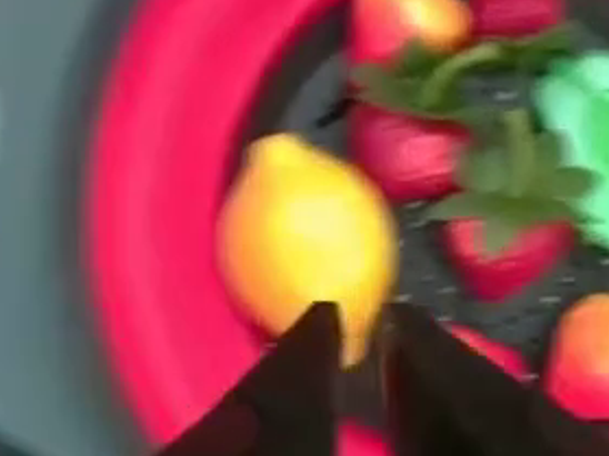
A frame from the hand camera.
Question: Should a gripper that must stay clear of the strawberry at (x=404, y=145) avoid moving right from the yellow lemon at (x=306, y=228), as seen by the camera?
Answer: Yes

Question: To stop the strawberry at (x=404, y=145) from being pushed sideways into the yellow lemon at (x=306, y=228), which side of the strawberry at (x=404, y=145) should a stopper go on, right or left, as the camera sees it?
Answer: Left

